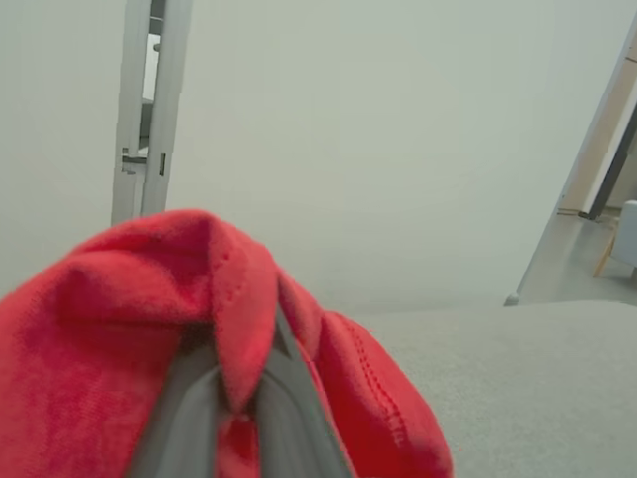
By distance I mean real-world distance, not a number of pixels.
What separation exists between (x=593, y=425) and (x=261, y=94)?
581mm

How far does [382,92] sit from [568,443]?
22.81 inches

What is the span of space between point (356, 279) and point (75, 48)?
65.9cm

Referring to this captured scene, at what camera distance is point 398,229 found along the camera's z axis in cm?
97.4

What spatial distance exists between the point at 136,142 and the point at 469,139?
2.128ft

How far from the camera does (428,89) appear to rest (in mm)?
873

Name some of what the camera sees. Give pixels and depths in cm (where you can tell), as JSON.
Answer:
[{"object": "seat", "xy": [603, 428], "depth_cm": 51.0}, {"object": "garment", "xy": [44, 445]}]

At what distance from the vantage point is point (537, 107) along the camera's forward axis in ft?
3.398

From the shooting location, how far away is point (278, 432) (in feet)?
0.226

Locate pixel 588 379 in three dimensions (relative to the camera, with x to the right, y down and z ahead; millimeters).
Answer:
(313, 167, 605)

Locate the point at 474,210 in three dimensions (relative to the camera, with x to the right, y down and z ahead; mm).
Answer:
(324, -61, 1063)

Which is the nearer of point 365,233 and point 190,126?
point 190,126

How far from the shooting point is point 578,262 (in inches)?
107.97

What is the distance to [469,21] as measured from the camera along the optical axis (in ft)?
2.828

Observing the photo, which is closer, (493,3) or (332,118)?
(332,118)

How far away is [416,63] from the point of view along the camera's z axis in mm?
839

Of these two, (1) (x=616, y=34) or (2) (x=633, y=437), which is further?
(1) (x=616, y=34)

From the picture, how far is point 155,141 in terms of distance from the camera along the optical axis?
65.7cm
